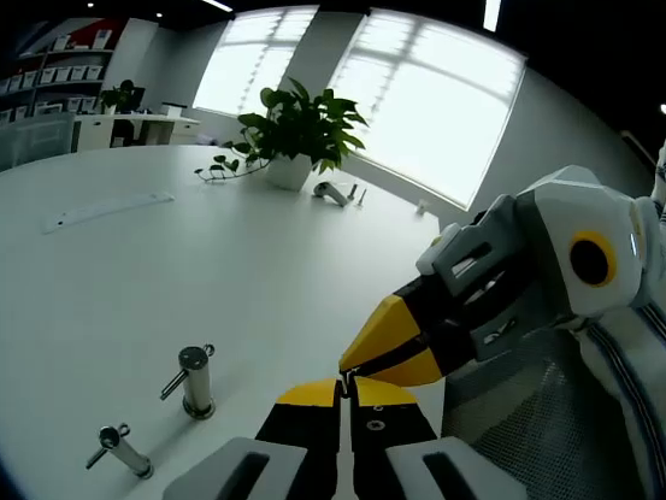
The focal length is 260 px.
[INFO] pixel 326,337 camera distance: 28 cm
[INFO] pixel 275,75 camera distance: 256 cm
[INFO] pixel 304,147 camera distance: 69 cm
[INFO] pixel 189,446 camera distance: 12 cm
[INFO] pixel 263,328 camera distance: 26 cm
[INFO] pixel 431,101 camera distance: 198 cm
